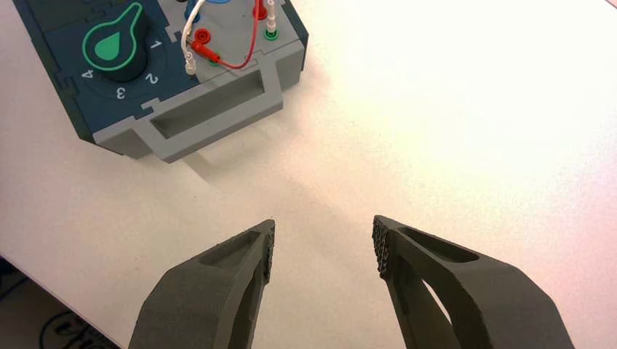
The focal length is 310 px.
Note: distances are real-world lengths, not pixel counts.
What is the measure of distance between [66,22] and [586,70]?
55.7 centimetres

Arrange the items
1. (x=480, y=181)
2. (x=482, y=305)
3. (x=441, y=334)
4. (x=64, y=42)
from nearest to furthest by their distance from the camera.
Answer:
1. (x=482, y=305)
2. (x=441, y=334)
3. (x=64, y=42)
4. (x=480, y=181)

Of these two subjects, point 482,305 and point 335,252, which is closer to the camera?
point 482,305

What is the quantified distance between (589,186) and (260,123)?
0.383 m

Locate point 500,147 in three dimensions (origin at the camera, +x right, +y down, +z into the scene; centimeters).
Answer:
(22.6, -3.3, 35.3)

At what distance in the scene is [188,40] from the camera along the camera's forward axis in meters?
0.274

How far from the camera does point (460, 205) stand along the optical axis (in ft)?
1.124

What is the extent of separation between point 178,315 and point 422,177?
320 mm

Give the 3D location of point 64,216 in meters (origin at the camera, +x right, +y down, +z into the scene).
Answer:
(-0.250, 0.042, 0.320)

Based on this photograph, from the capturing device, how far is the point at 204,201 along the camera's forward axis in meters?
0.329

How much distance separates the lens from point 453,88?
1.175 feet

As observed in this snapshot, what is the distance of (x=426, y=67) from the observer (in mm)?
359

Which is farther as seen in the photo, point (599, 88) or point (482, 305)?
point (599, 88)

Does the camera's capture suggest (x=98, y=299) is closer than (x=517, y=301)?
No

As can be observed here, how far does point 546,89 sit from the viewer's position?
0.364 m

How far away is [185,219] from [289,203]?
110mm

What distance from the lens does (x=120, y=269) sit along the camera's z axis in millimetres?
317

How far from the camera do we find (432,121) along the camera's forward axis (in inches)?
13.87

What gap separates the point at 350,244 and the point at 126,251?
0.771 ft

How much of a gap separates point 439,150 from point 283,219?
0.627ft

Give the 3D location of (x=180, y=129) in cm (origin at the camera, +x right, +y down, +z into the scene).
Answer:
(-11.5, -4.4, 28.9)

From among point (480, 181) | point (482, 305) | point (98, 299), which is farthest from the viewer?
point (480, 181)

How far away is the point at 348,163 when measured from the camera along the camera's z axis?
34.2 centimetres
